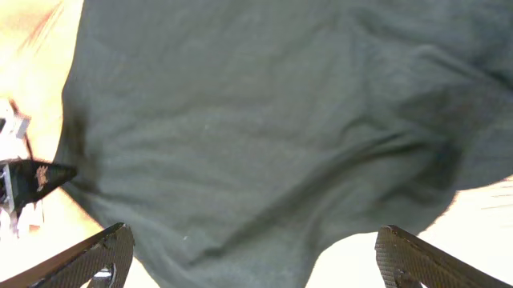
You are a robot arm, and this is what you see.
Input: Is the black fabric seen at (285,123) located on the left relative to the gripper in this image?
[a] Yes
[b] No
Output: b
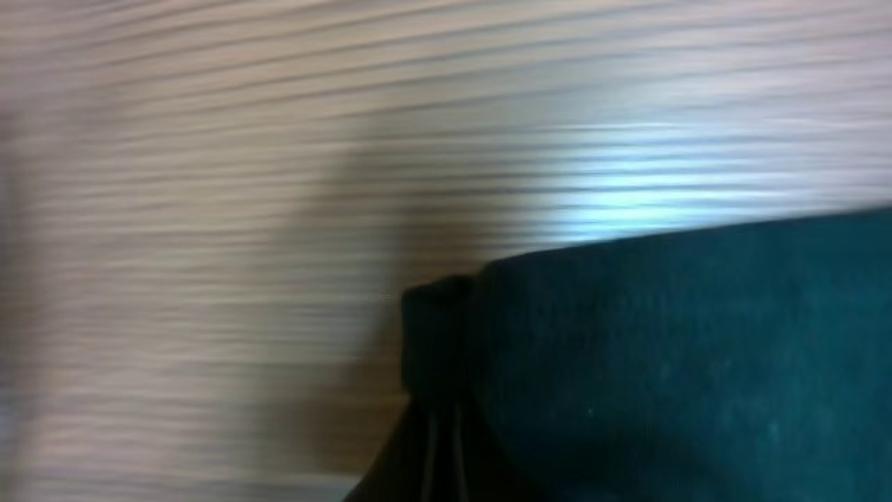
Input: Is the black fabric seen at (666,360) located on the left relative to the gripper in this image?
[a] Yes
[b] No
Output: b
